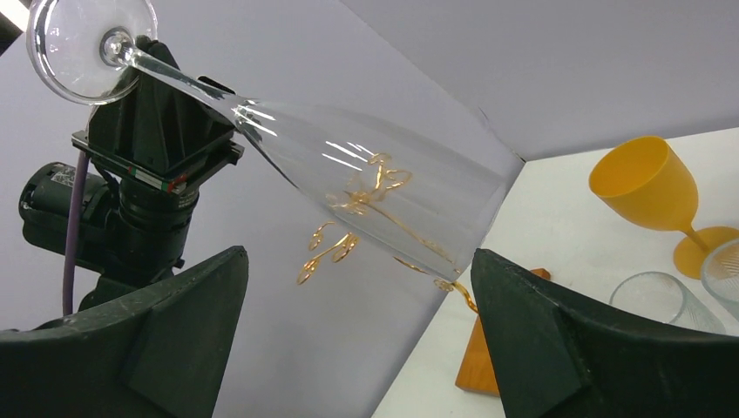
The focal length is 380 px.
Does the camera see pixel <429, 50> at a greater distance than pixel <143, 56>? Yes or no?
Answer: yes
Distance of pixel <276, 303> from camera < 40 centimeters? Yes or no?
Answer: no
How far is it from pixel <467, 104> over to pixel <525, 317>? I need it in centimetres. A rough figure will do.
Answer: ~81 centimeters
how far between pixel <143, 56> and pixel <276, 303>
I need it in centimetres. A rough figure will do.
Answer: ~61 centimeters
